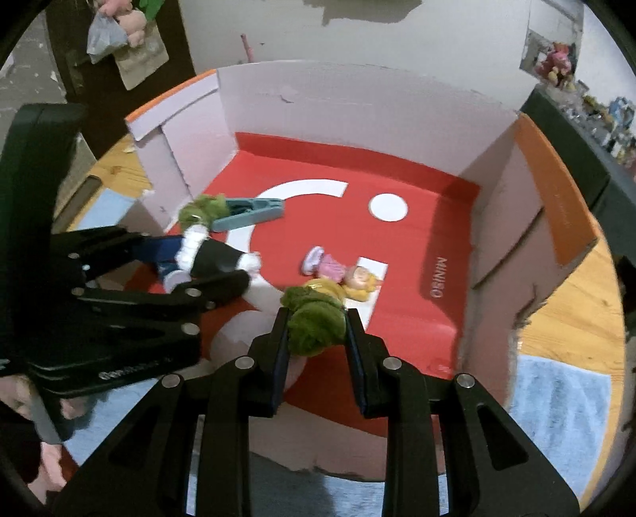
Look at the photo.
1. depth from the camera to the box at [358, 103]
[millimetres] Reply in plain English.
The box at [358, 103] sits 154 mm from the camera.
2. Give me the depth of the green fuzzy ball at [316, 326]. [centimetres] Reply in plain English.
Measured from the camera, the green fuzzy ball at [316, 326] is 10.7 cm away.
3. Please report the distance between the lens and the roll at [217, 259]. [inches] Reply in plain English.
From the viewpoint of this photo, the roll at [217, 259] is 6.0 in away.
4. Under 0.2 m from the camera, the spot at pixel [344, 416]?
Yes
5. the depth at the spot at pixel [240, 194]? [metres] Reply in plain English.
From where the picture was taken, the spot at pixel [240, 194] is about 0.207 m away.
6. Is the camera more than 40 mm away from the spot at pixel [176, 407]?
Yes
